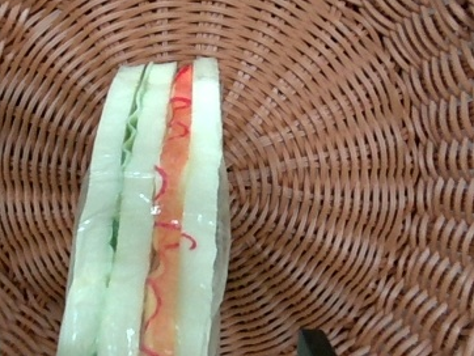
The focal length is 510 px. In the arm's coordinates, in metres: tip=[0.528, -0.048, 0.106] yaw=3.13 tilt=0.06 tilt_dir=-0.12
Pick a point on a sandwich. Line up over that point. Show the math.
Sandwich: at (147, 272)
Going straight down, the gripper lands at: (151, 336)
Error right in the image ≈ -0.001 m
Error up in the image ≈ 0.020 m
Image right, in the arm's axes = (cos(yaw), sin(yaw)) = (cos(3.13), sin(3.13)) = (-1.000, 0.012)
Image up, in the arm's axes = (-sin(yaw), cos(yaw)) = (-0.012, -1.000)
Move = error right × image right + error up × image up = -0.001 × (-1.000, 0.012) + 0.020 × (-0.012, -1.000) = (0.001, -0.020) m
Goal = tip + move = (0.528, -0.048) + (0.001, -0.020) = (0.529, -0.068) m
Distance to move = √(0.001² + (-0.020)²) = 0.02002 m
Lined up before moving (within 0.02 m)? 0.02002 ≥ 0.02, so no
